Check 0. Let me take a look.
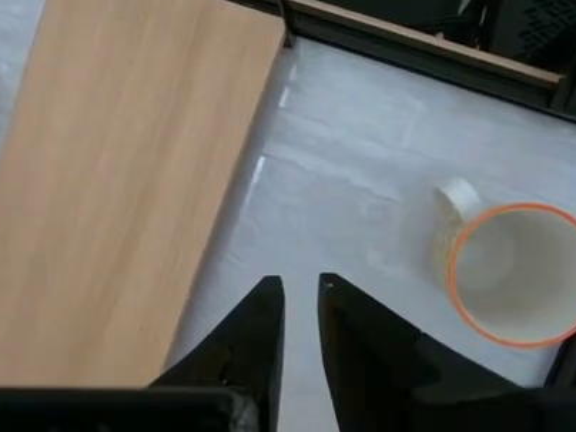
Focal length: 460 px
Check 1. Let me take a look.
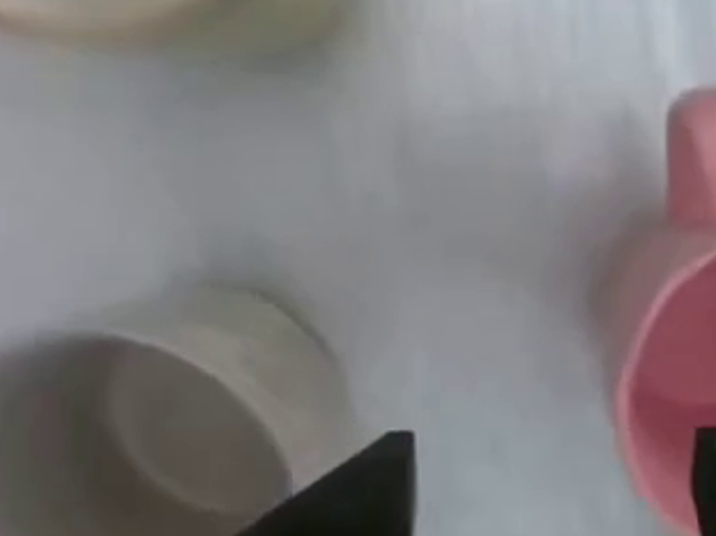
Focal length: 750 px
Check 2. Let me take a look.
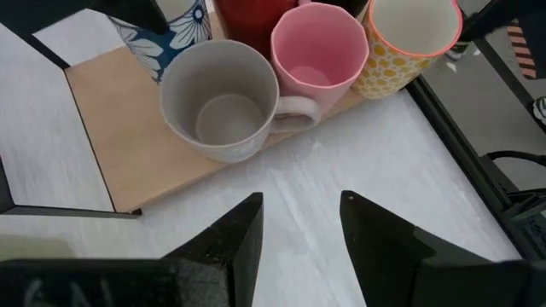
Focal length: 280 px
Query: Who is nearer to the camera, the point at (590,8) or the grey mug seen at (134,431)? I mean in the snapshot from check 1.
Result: the point at (590,8)
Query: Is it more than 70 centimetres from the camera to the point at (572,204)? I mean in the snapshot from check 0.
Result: no
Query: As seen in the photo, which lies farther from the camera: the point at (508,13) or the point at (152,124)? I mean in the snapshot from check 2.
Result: the point at (152,124)
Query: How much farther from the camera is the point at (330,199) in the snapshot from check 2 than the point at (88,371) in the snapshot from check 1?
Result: 6.5 centimetres
